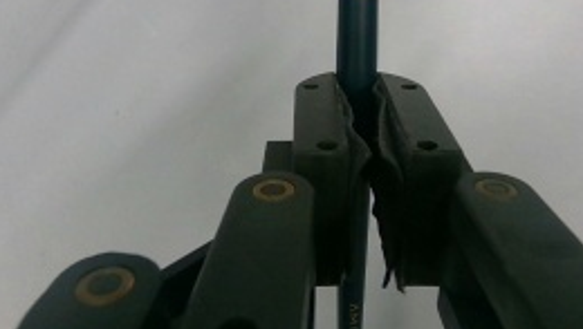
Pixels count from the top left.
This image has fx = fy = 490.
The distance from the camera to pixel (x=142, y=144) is 5.7 inches.
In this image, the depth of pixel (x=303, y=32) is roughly 5.4 inches.
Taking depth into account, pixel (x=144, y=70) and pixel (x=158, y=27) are 0.5 inches apart.
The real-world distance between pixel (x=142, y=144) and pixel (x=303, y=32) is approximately 2.3 inches.
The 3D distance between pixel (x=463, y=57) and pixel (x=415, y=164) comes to 3.2 inches.
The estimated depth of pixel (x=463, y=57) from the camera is 5.5 inches.
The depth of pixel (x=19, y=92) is 5.5 inches.
